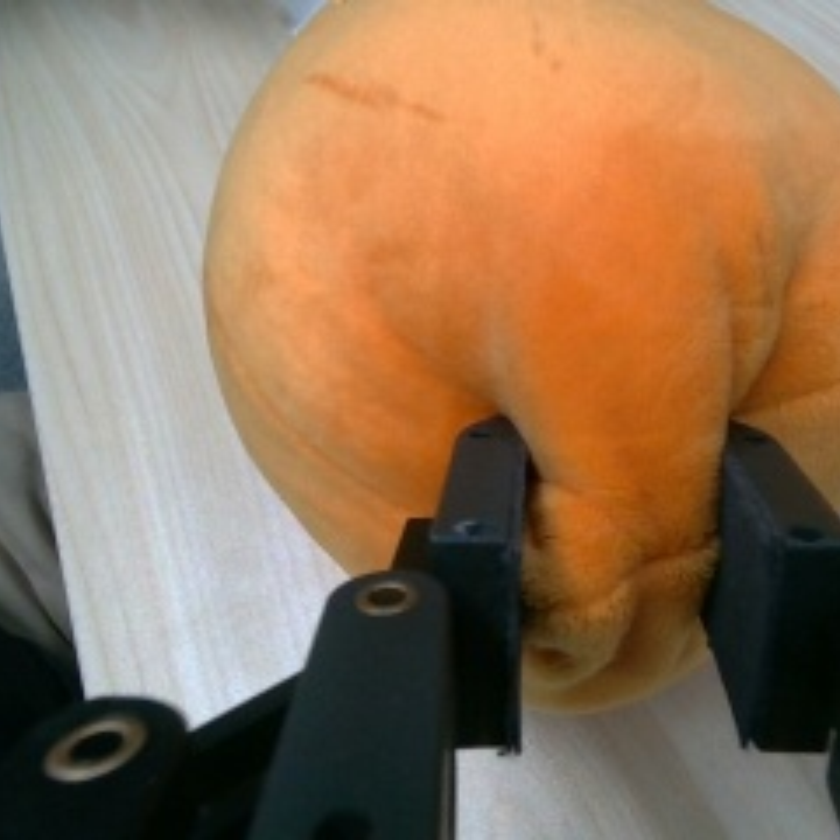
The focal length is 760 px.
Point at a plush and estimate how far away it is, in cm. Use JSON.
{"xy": [575, 225], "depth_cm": 8.0}
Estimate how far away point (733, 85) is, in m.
0.088
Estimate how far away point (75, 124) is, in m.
0.282
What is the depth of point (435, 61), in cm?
8.7
